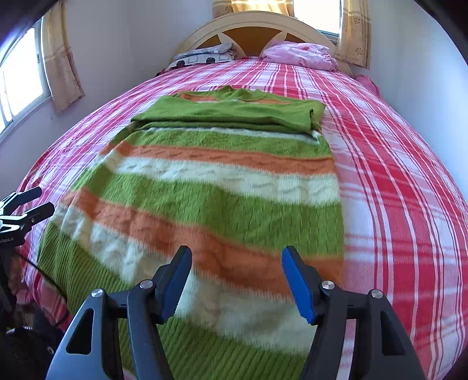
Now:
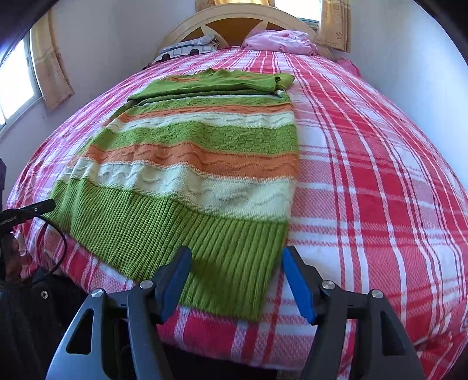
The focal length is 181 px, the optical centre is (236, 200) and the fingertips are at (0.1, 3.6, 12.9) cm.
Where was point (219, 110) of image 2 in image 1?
[242, 161]
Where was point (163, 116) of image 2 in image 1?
[169, 160]
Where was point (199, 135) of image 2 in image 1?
[216, 213]
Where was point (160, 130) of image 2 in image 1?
[164, 186]
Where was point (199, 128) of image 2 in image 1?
[216, 200]
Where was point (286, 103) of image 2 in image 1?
[327, 157]
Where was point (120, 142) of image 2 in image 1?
[115, 192]
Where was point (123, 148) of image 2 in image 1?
[118, 207]
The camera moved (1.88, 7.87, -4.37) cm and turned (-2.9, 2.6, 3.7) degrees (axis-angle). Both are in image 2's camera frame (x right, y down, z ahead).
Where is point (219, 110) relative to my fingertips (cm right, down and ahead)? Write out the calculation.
In image 1: (242, 161)
Lens distortion: too large to triangulate
Estimated depth: about 23.4 cm
Right of the camera: about -2.3 cm
Down from the camera: about -12.9 cm
Offset = (right, down, depth) - fingertips = (-2.3, -12.9, 23.4) - (0.1, 3.6, 12.9) = (-2.4, -16.5, 10.5) cm
Between the fingers? no
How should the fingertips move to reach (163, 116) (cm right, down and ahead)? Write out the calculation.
In image 1: (169, 160)
Lens distortion: too large to triangulate
Estimated depth: about 25.1 cm
Right of the camera: about -11.6 cm
Down from the camera: about -13.5 cm
Offset = (right, down, depth) - fingertips = (-11.6, -13.5, 25.1) - (0.1, 3.6, 12.9) = (-11.7, -17.1, 12.2) cm
Between the fingers? no
